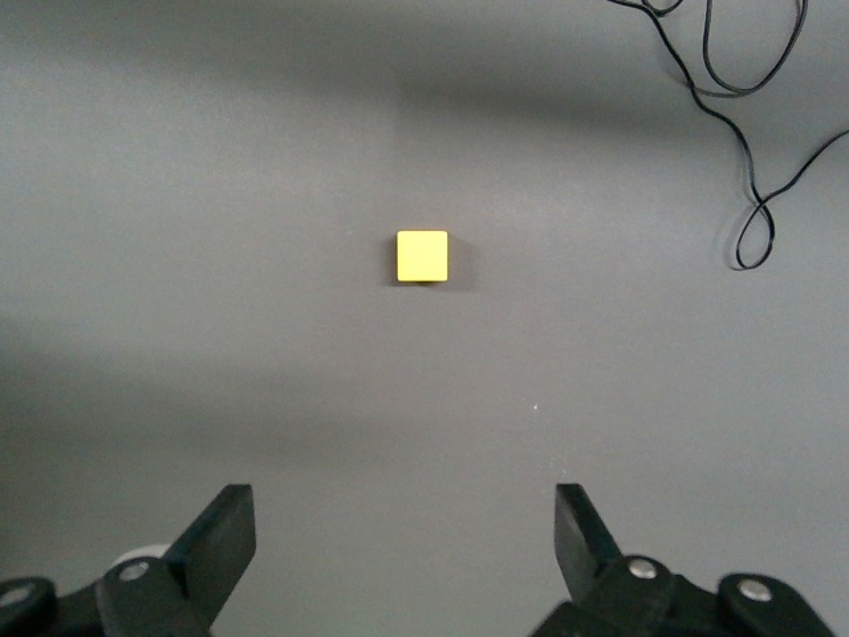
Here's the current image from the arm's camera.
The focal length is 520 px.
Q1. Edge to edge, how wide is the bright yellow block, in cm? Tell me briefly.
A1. About 5.0 cm across.

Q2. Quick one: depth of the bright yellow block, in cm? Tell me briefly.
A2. Close to 51.9 cm.

